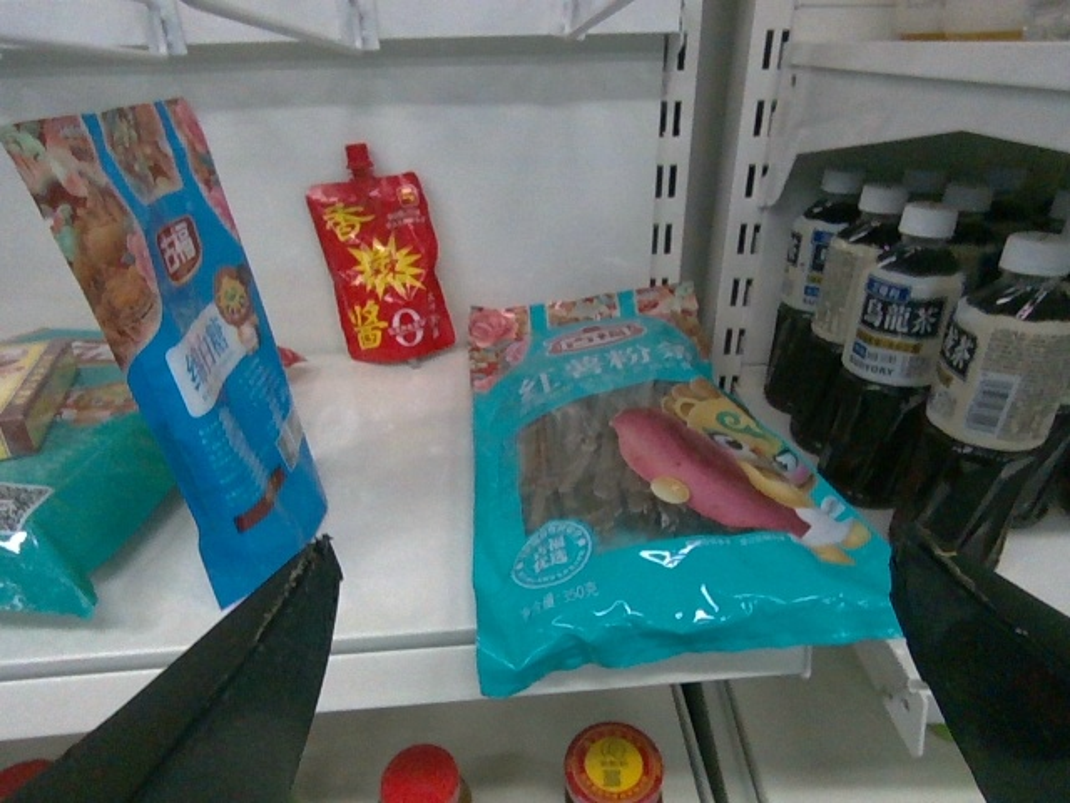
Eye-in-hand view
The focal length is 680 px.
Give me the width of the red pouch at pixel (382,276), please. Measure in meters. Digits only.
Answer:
0.091
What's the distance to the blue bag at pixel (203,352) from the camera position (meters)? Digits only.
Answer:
0.303
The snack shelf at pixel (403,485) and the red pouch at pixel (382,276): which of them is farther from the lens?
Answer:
red pouch
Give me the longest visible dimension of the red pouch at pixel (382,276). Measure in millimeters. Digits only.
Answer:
177
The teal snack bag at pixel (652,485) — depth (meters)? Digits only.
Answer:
0.347
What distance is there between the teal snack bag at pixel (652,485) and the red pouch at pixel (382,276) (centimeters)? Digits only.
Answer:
32.5
